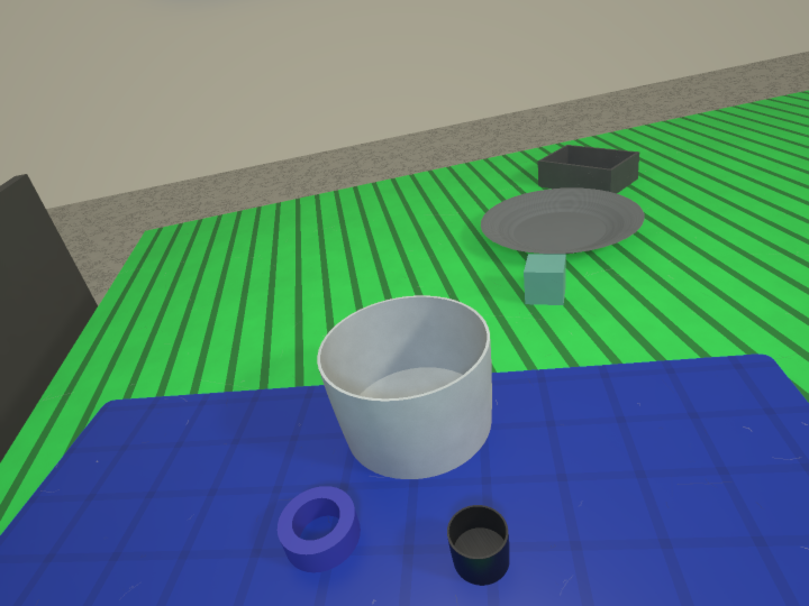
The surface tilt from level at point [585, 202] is 25°.
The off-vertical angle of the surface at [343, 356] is 3°.
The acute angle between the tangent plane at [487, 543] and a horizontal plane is 0°.
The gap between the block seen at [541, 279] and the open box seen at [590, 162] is 9.6 inches.
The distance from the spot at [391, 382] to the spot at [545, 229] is 13.2 inches.
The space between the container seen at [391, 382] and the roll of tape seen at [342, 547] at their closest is 1.3 inches.
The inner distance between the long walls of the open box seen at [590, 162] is 2.9 inches.
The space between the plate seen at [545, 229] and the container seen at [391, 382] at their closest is 8.0 inches.
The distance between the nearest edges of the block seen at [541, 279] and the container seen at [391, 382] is 5.1 inches.
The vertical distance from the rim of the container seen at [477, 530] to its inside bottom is 0.8 inches.
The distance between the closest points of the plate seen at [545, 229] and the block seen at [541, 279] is 1.3 inches.
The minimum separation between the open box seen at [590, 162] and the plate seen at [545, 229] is 1.0 inches.
